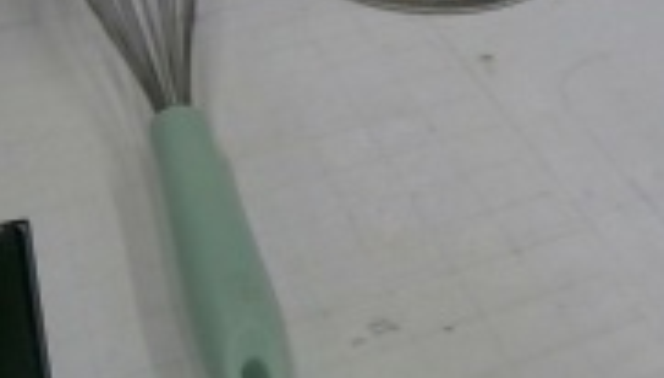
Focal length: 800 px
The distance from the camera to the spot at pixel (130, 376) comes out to 241 millimeters.
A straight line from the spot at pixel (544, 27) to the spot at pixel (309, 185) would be 142 millimeters long.
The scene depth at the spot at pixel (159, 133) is 284 millimeters.
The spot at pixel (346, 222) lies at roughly 282 millimeters from the camera.
